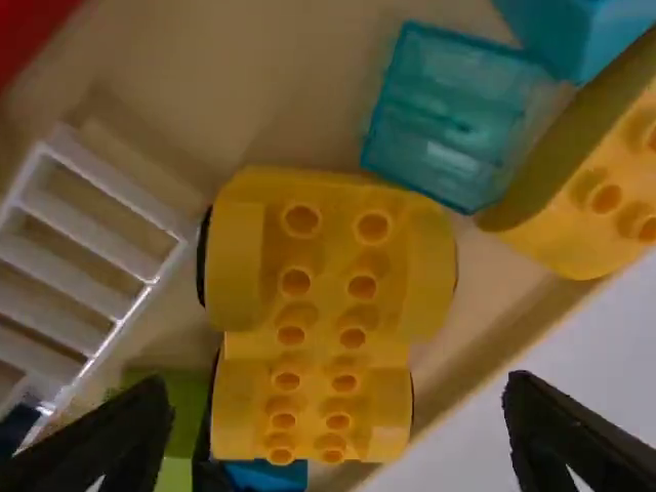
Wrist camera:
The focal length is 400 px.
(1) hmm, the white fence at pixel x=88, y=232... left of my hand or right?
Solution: left
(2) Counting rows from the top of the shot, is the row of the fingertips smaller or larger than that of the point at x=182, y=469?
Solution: smaller
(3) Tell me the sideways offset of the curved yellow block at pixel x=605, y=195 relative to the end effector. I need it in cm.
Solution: 6.4 cm right
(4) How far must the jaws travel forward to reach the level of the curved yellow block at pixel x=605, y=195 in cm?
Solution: 2.1 cm
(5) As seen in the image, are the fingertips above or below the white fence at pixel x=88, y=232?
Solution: below
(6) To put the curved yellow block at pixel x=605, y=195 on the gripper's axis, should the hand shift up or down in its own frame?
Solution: up
